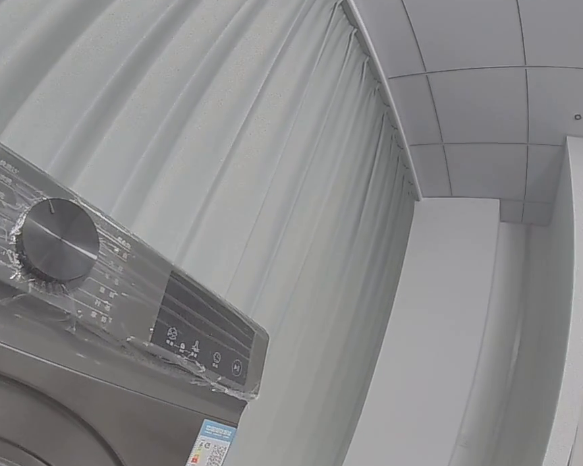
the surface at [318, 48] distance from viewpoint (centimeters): 176.7
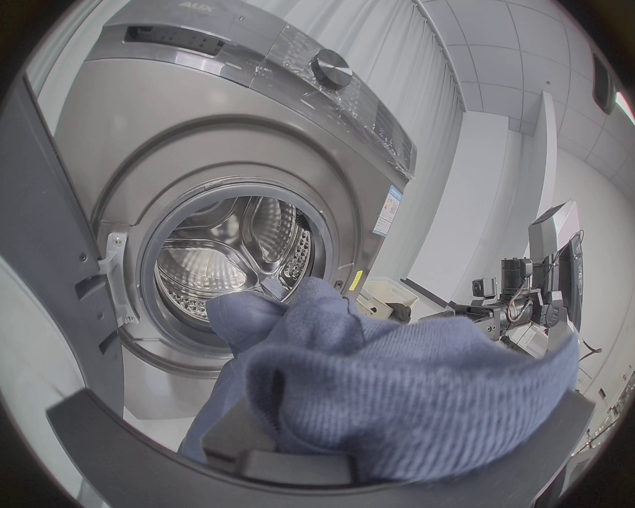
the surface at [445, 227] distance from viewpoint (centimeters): 193.1
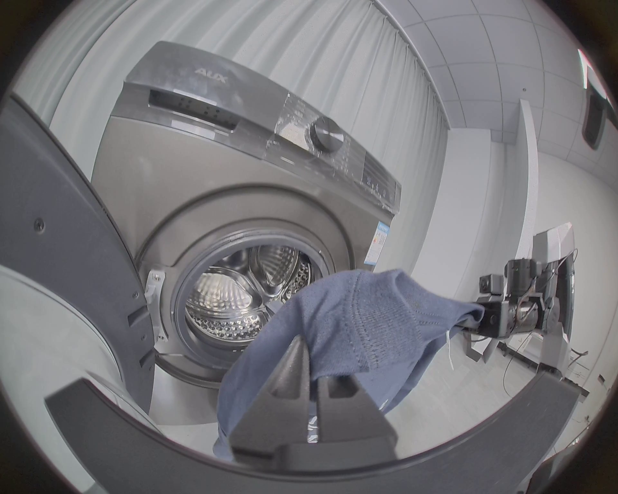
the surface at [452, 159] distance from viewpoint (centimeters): 184.3
